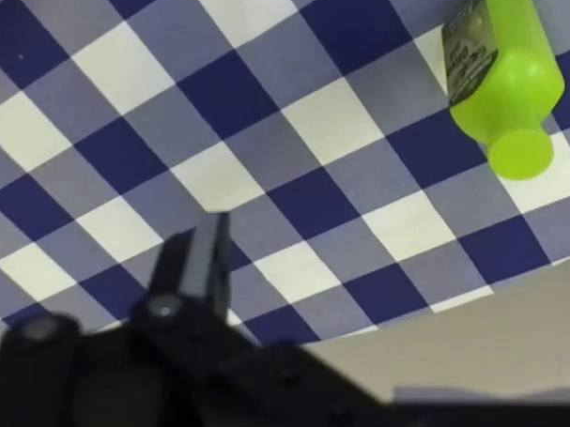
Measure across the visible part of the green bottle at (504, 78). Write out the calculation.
Real size: about 4.3 cm
Opposite edges: (448, 101), (554, 59)
Size in the image = sqrt((554 - 448)^2 + (101 - 59)^2) = 114 px
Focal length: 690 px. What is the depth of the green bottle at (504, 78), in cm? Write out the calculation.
Depth = focal length * real size / size in the image = 690 * 4.3 / 114 = 26.0 cm
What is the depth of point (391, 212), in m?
0.418
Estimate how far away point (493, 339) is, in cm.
71.4
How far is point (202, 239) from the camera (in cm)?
14.2
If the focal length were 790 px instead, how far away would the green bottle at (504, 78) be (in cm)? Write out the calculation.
Depth = focal length * real size / size in the image = 790 * 4.3 / 114 = 29.8 cm
